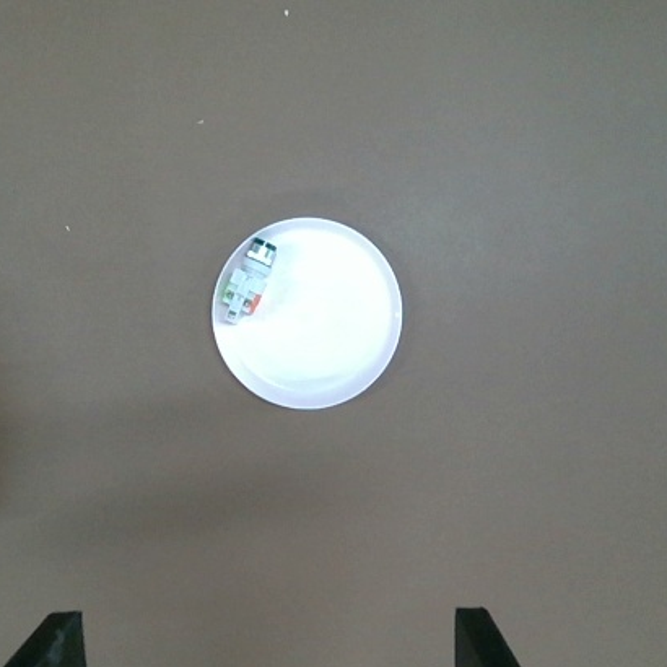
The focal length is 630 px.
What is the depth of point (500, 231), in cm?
61.2
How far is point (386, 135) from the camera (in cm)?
60.2
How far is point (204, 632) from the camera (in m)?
0.675
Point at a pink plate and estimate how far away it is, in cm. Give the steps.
Pixel: (331, 350)
Edge pixels: (307, 218), (307, 409)
Size in the image = 409 − 218 = 191 px
Actual size ≈ 18.5 cm
Depth = focal length × actual size ÷ size in the image = 630 × 18.5 ÷ 191 = 61.0 cm
